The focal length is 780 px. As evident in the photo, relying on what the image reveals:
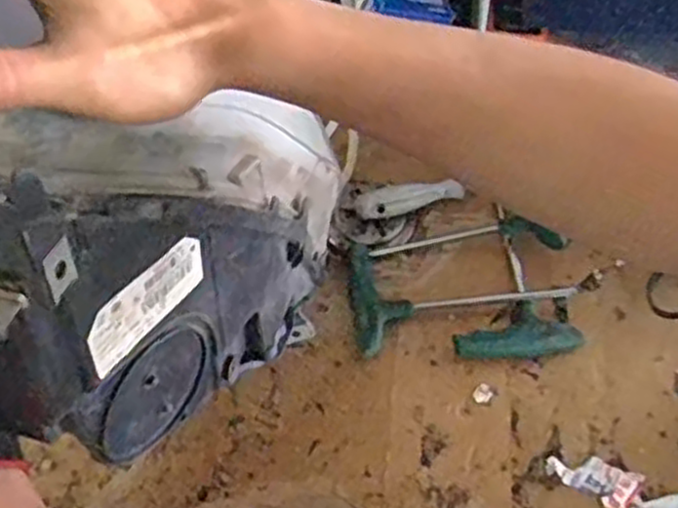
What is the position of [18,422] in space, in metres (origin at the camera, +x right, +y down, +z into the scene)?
(-0.157, 0.081, 0.372)

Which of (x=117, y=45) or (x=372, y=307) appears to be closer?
(x=117, y=45)

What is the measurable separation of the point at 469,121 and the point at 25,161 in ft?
0.58

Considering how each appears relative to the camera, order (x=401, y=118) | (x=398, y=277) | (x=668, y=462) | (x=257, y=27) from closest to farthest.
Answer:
(x=257, y=27)
(x=401, y=118)
(x=668, y=462)
(x=398, y=277)

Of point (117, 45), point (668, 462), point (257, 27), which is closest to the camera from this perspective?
point (117, 45)

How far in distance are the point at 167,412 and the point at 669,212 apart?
11.40 inches

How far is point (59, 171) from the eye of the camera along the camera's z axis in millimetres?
284

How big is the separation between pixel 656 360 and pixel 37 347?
21.77 inches

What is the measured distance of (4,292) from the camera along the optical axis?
0.27 meters

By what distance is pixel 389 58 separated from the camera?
0.31 meters

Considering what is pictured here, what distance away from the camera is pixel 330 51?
30.0 centimetres

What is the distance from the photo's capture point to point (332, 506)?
25.29 inches

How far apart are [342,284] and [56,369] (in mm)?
418

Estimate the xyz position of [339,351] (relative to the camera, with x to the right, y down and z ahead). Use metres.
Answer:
(-0.002, 0.087, 0.715)

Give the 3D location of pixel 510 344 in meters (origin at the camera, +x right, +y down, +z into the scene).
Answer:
(0.147, 0.077, 0.699)

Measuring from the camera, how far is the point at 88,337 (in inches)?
13.89

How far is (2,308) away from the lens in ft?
0.88

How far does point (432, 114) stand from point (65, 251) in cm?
15.8

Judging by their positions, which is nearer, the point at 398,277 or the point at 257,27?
the point at 257,27

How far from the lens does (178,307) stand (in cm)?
41.2

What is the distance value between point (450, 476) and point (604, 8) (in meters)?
0.43

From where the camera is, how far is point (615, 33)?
73.4 cm
